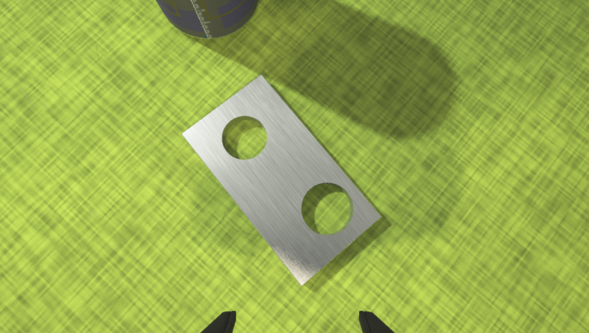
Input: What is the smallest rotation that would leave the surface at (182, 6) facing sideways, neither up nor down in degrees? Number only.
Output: 0
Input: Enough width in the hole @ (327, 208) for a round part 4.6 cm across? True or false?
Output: false
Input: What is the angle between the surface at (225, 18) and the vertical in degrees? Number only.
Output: 0
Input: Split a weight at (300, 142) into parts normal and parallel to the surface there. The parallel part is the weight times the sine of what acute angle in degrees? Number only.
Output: 0
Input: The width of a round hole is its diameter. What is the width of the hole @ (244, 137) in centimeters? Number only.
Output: 2.7
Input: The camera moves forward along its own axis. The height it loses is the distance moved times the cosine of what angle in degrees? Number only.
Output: 9
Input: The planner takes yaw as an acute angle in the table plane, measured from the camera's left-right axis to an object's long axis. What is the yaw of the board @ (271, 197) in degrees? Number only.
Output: 51
